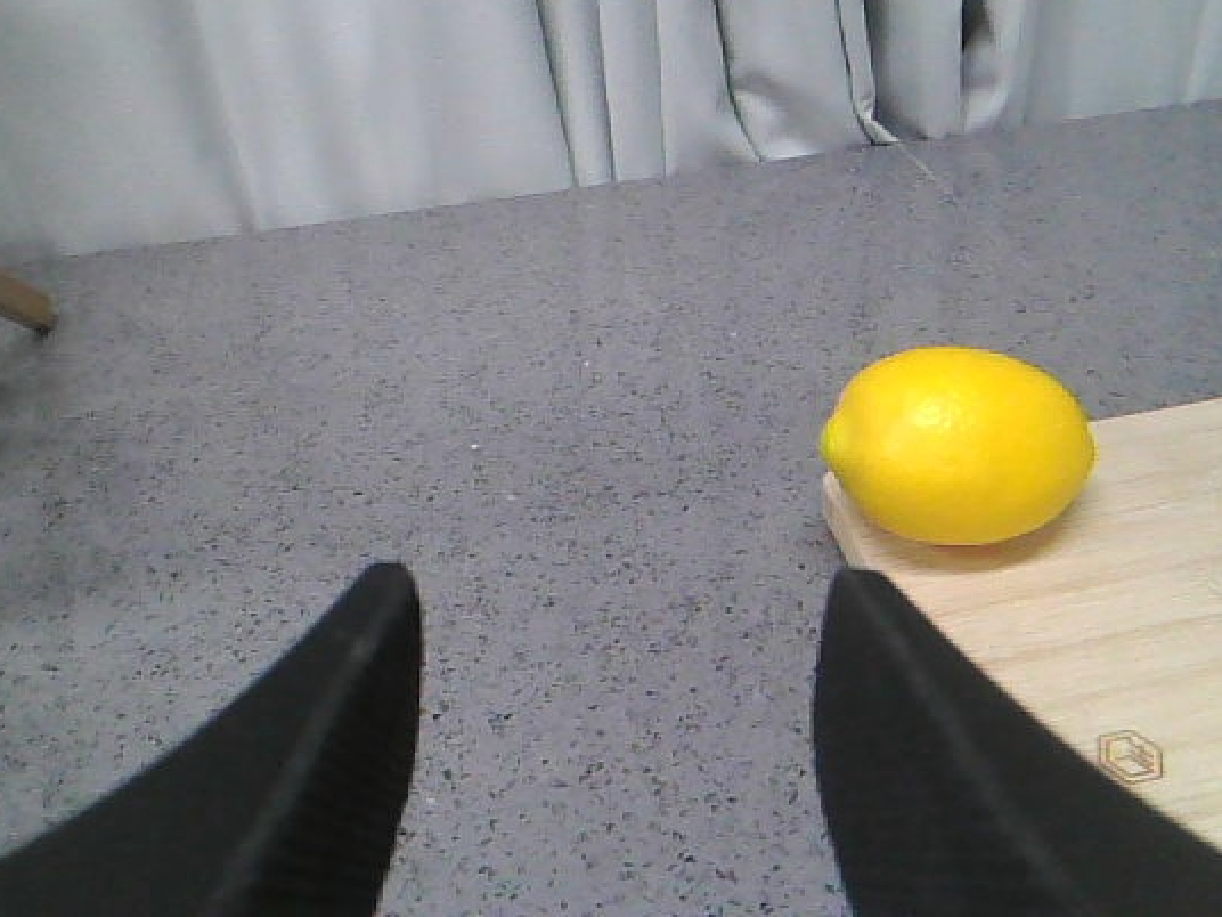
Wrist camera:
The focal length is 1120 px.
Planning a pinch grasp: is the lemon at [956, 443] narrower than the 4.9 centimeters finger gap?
no
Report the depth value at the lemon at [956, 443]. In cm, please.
~33.9 centimeters
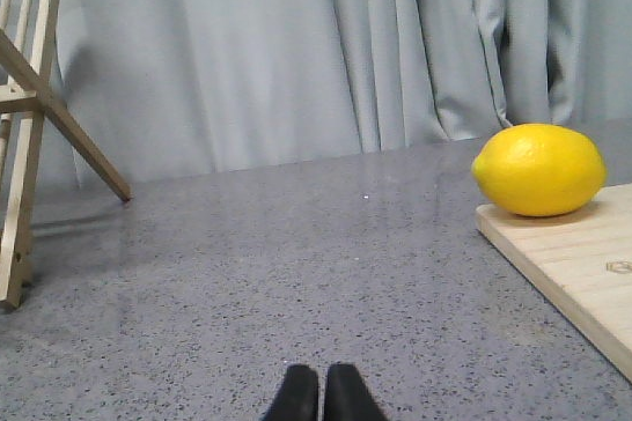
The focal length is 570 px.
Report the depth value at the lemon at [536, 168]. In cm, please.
~37.1 centimeters
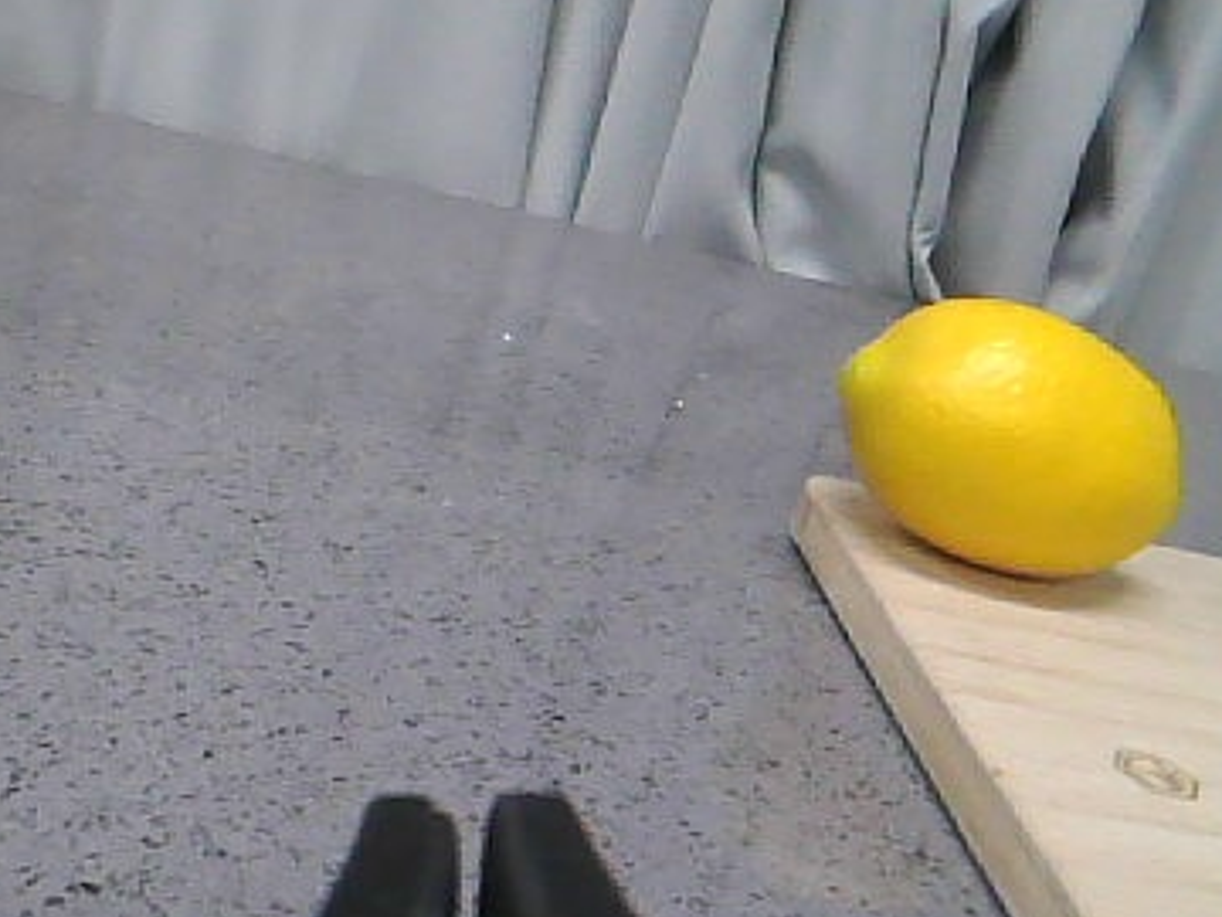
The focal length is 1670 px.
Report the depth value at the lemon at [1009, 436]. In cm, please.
~38.9 centimeters
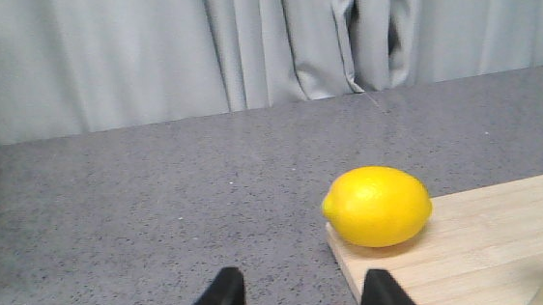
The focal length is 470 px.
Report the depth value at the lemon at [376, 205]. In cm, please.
~34.9 centimeters
